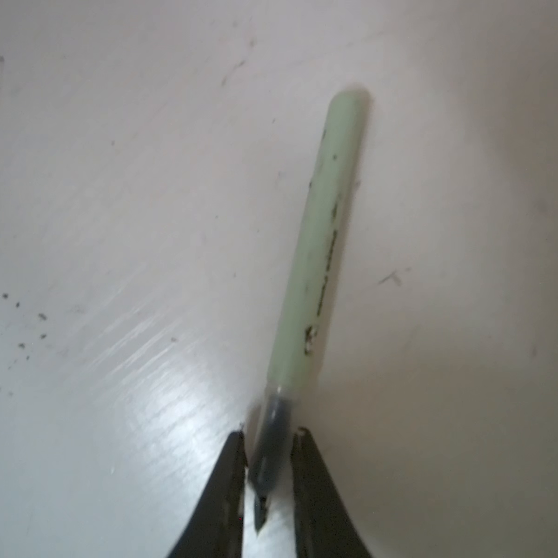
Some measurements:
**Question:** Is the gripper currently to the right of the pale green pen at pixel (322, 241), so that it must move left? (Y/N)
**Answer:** N

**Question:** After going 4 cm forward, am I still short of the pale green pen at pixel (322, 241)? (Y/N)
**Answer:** N

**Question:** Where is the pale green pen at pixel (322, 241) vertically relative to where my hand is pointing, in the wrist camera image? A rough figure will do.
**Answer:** On the wrist cam picture, the pale green pen at pixel (322, 241) is away from where the fingers aim, vertically, by 5 cm up.

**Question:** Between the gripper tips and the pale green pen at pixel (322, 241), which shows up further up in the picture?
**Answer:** The pale green pen at pixel (322, 241) is further up in the picture.

